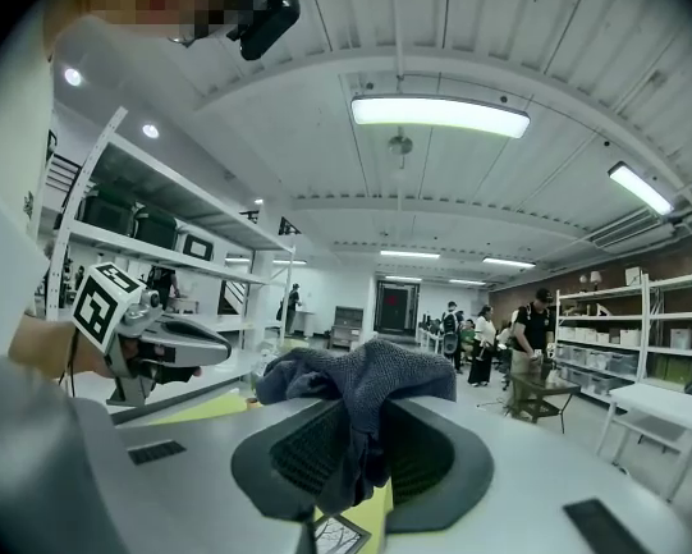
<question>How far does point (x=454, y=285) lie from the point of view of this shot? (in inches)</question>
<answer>Roughly 207.4 in.</answer>
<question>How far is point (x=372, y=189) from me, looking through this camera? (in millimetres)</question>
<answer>2575 mm, roughly.</answer>
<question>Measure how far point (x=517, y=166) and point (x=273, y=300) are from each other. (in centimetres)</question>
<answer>My estimate is 576.3 cm.</answer>
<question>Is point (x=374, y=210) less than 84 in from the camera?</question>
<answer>Nope</answer>
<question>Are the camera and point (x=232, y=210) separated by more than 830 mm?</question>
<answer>Yep</answer>
